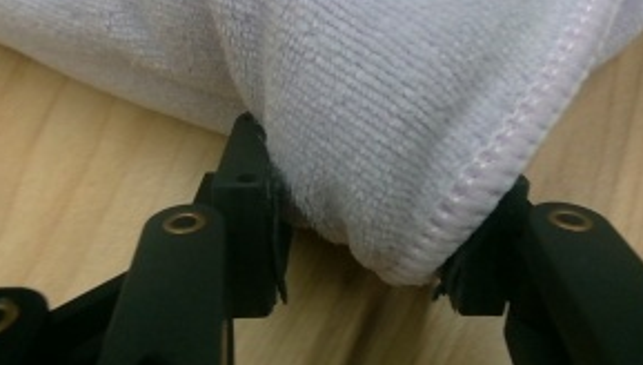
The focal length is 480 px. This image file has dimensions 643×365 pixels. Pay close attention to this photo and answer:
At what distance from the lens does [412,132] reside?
7.8cm

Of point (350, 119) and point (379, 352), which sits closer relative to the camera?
point (350, 119)

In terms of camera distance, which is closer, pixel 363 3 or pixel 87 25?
pixel 363 3

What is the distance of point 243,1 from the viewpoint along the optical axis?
0.293ft

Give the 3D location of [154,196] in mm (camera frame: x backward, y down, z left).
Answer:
(-132, 4, 46)

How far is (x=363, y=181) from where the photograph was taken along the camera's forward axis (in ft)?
0.271

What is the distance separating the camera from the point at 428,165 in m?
0.078

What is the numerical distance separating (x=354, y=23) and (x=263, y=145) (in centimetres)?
3.0

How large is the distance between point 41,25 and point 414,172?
0.328ft

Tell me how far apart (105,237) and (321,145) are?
0.079 metres

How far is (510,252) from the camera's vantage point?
0.082 meters

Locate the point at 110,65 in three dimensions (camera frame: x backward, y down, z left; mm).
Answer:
(-121, -30, 54)

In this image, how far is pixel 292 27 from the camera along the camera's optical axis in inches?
3.33

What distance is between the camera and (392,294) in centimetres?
12.4

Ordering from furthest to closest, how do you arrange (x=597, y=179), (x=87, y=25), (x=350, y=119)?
(x=597, y=179)
(x=87, y=25)
(x=350, y=119)

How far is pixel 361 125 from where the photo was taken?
3.19 inches
